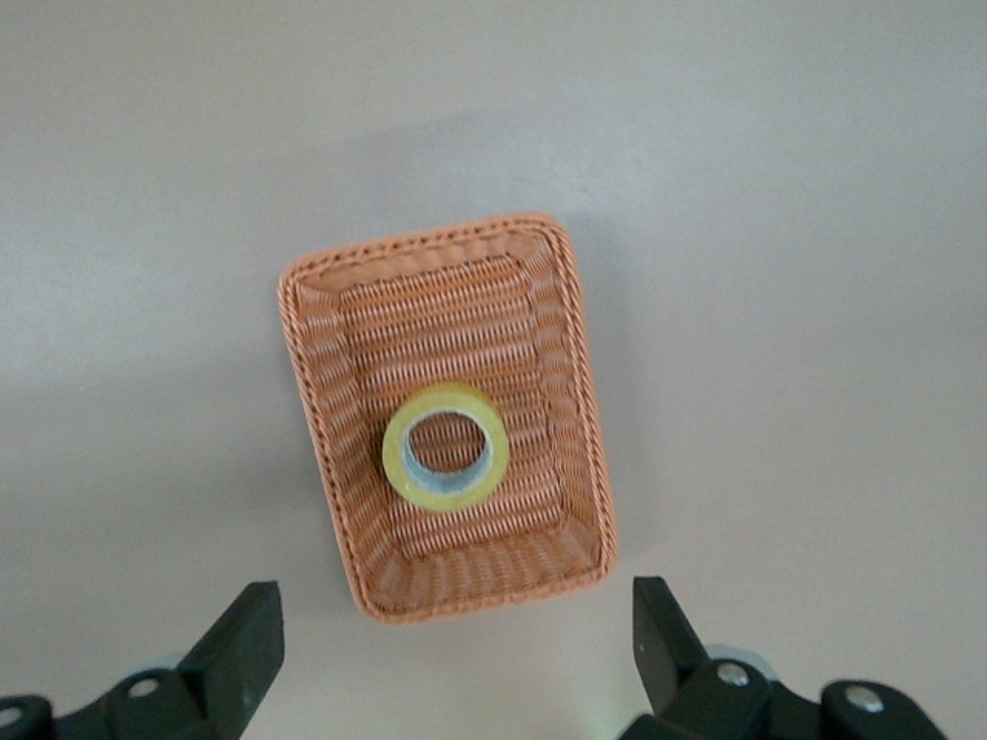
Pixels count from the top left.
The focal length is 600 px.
the basket at x=474, y=304 vertical misalignment, end effector frame = Up 77 millimeters.
tool tip to the yellow tape roll at x=429, y=489 = 378 millimeters.
the basket at x=474, y=304 z distance from camera = 548 millimeters.
